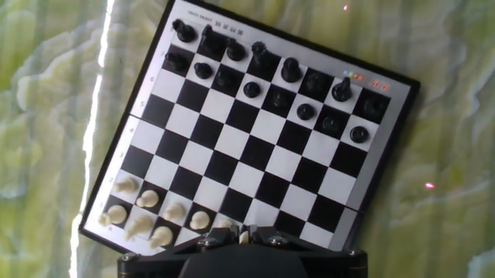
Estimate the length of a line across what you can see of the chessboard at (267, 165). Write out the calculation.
Physical size ≈ 20.8 cm
Edge pixels: (126, 109), (367, 206)
Size in pixels = √((367 − 126)² + (206 − 109)²) = 260 px
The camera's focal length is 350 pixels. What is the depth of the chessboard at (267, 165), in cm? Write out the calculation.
Depth = focal length × physical size ÷ size in pixels = 350 × 20.8 ÷ 260 = 28.0 cm
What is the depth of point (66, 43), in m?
0.314
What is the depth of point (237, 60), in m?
0.278
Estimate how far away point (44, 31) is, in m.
0.317
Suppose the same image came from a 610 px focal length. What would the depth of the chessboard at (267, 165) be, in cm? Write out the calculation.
Depth = focal length × physical size ÷ size in pixels = 610 × 20.8 ÷ 260 = 48.8 cm
